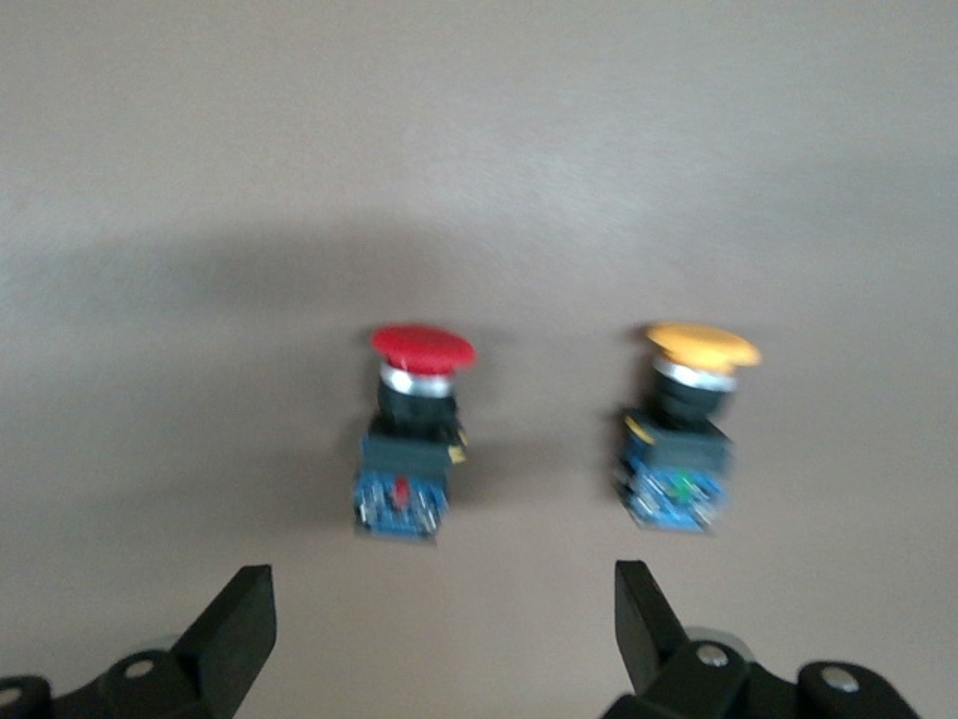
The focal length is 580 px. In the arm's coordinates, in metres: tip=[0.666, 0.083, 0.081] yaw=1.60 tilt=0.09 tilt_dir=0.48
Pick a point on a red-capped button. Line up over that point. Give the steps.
Red-capped button: pixel (412, 435)
Spot straight below the gripper: (446, 490)
Gap right in the image ~ -0.012 m
Gap up in the image ~ 0.020 m
Image right, in the arm's axes = (cos(yaw), sin(yaw)) = (cos(1.60), sin(1.60)) = (-0.029, 1.000)
Image up, in the arm's axes = (-sin(yaw), cos(yaw)) = (-1.000, -0.029)
Move = gap right * image right + gap up * image up = -0.012 * (-0.029, 1.000) + 0.020 * (-1.000, -0.029) = (-0.020, -0.013) m
Target = tip + move = (0.666, 0.083) + (-0.020, -0.013) = (0.646, 0.070) m
Distance to move = sqrt((-0.020)**2 + (-0.013)**2) = 0.024 m
Lined up before moving (within 0.02 m)? 0.024 >= 0.02, so no
